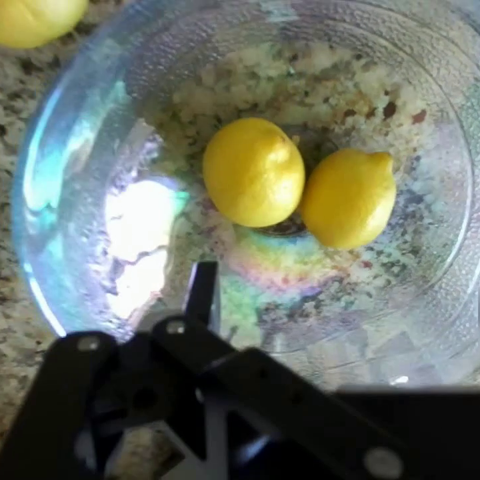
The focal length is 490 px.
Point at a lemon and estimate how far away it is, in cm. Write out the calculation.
Location: (252, 157)
Edge pixels: (229, 124), (278, 222)
Apparent size = sqrt((278 - 229)**2 + (222 - 124)**2) = 110 px
True size ~ 6.5 cm
Depth = focal length * true size / apparent size = 490 * 6.5 / 110 = 29.0 cm
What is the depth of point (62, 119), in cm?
21.8
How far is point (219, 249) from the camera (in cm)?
36.8
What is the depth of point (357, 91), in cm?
31.3
